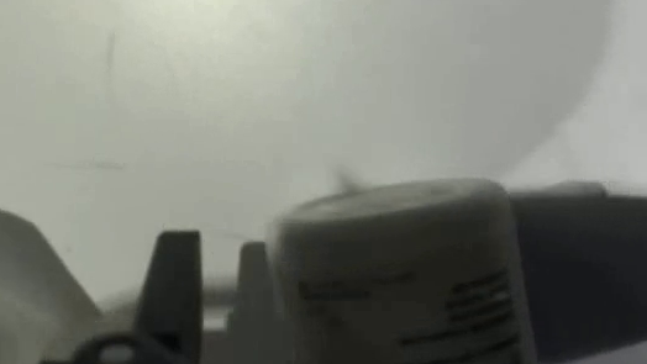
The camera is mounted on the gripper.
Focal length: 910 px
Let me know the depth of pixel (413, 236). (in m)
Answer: 0.149 meters
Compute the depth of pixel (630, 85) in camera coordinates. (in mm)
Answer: 190 millimeters
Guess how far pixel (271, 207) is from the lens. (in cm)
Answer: 19.7 centimeters
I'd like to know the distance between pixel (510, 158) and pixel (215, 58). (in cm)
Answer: 6.6 centimeters
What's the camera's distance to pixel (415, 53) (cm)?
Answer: 19.2 centimeters
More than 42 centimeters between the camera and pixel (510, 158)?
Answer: No
